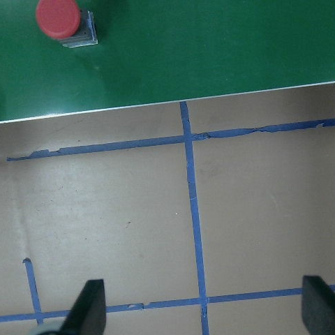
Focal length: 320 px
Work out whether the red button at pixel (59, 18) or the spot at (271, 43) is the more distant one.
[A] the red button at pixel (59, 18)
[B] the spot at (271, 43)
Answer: [B]
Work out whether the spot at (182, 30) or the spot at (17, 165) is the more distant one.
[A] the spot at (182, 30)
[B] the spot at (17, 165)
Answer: [B]
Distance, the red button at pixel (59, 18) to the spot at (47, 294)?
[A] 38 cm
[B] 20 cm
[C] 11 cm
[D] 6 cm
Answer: [A]
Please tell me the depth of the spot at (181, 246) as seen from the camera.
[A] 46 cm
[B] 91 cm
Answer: [A]
